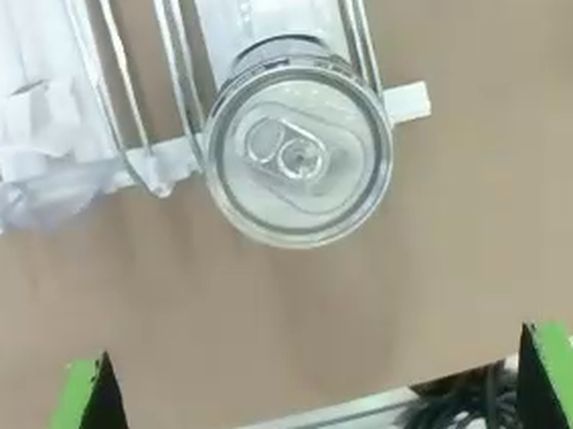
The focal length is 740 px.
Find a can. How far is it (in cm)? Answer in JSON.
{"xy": [300, 132], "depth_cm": 20.8}
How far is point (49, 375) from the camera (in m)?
0.39
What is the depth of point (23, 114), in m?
0.34
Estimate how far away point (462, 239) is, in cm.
37.5
